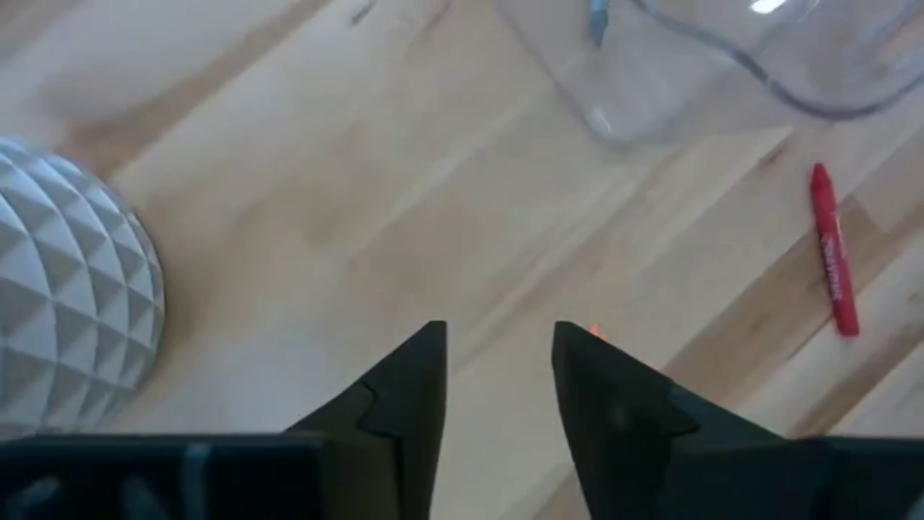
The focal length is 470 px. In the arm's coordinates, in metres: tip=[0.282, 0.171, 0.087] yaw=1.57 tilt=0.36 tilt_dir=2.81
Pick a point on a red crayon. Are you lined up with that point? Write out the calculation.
Red crayon: pixel (823, 188)
Going straight down, the gripper lands at: (461, 304)
Error right in the image ≈ 0.178 m
Error up in the image ≈ 0.054 m
Image right, in the arm's axes = (cos(yaw), sin(yaw)) = (cos(1.57), sin(1.57)) = (0.001, 1.000)
Image up, in the arm's axes = (-sin(yaw), cos(yaw)) = (-1.000, 0.001)
Move = error right × image right + error up × image up = 0.178 × (0.001, 1.000) + 0.054 × (-1.000, 0.001) = (-0.054, 0.178) m
New position = tip + move = (0.282, 0.171) + (-0.054, 0.178) = (0.228, 0.349) m
Length of the move = √((-0.054)² + 0.178²) = 0.186 m
Lined up (within 0.02 m)? 0.186 ≥ 0.02, so no
